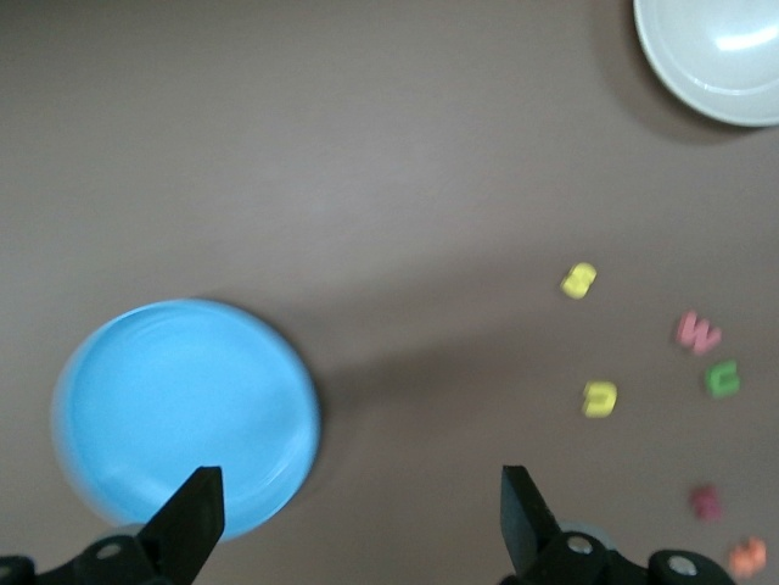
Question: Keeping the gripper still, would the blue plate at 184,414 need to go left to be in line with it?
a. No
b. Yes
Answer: a. No

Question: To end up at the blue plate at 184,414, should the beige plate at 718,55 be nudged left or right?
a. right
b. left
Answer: b. left

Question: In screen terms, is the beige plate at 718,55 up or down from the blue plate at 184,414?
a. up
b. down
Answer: a. up

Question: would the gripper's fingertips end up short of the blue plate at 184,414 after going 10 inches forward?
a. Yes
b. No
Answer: b. No

